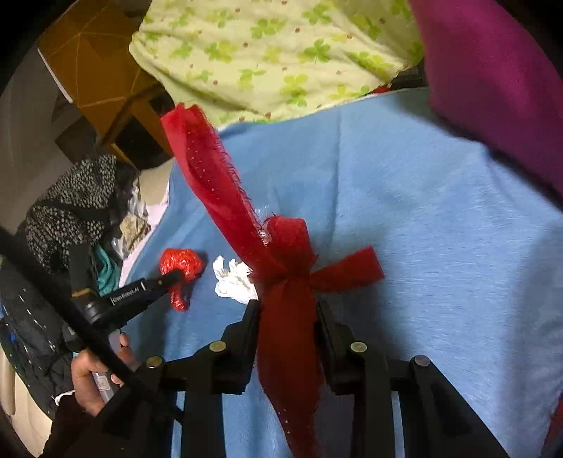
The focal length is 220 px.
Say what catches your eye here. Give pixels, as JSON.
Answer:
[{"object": "red cloth ribbon", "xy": [285, 282]}]

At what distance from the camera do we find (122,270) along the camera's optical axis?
552mm

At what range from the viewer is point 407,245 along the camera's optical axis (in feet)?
0.53

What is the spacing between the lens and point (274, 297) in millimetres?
111

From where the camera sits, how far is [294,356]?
0.09 metres

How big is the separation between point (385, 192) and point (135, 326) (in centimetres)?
43.6

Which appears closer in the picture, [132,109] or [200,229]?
[200,229]

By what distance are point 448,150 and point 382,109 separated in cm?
22.3

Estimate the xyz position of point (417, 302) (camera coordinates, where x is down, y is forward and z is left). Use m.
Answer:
(0.039, 0.134, -0.097)

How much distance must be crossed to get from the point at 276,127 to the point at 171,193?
34.2 centimetres

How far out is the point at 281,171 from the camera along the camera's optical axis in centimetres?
34.1

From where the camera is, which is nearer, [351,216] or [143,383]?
[143,383]

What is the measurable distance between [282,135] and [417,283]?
436 mm

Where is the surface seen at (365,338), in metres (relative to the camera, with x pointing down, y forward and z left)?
(0.064, 0.138, -0.058)

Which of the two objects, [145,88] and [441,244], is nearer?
[441,244]

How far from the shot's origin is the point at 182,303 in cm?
26.2

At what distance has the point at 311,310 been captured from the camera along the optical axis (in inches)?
4.37

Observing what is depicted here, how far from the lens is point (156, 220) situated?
23.26 inches
